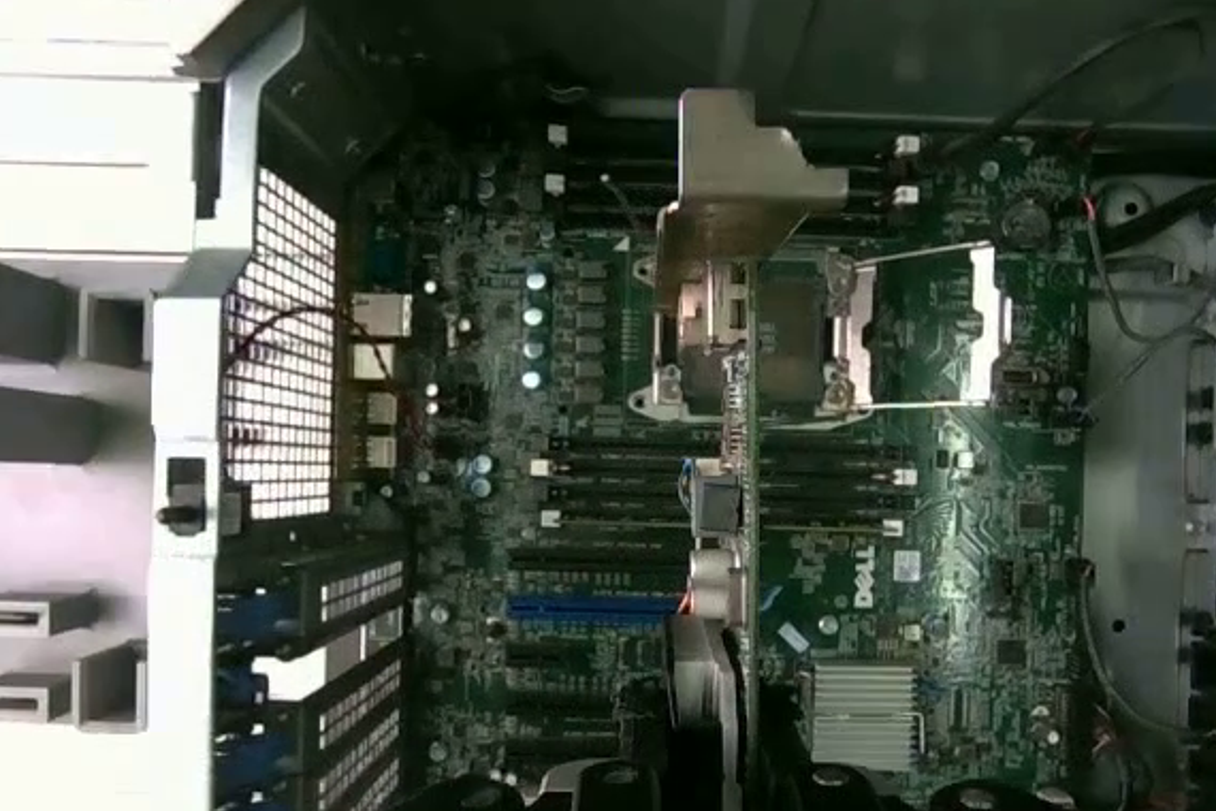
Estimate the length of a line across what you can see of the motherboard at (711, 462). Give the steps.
True size ≈ 30.0 cm
Endpoints: (349, 461), (1079, 464)
Size in the image = √((1079 − 349)² + (464 − 461)²) = 730 px
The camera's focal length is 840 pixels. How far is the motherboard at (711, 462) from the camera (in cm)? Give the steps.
Depth = focal length × true size ÷ size in the image = 840 × 30.0 ÷ 730 = 34.5 cm
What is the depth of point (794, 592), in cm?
35.3
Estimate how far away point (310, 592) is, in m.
0.252
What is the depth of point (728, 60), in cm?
30.7
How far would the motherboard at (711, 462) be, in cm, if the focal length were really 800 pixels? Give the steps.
Depth = focal length × true size ÷ size in the image = 800 × 30.0 ÷ 730 = 32.9 cm
